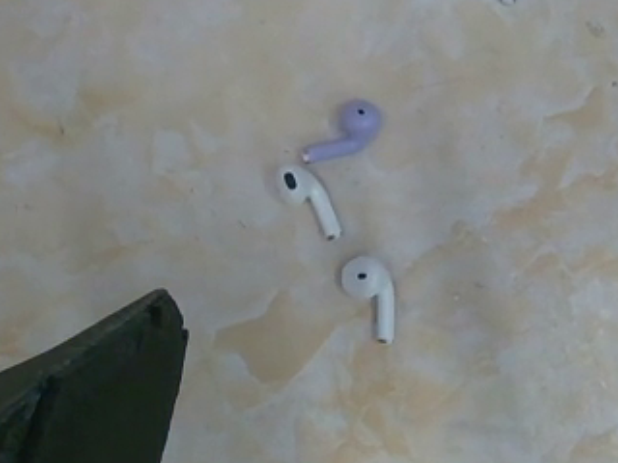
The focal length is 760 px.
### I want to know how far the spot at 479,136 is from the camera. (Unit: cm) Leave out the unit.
28.7

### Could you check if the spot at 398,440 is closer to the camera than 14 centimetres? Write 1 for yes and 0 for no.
0

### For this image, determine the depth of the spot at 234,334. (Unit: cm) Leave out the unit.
27.8

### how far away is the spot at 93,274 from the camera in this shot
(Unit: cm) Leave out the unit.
28.1

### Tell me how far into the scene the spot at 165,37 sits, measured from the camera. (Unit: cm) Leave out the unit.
29.3

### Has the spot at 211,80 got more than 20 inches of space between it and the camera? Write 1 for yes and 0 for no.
0

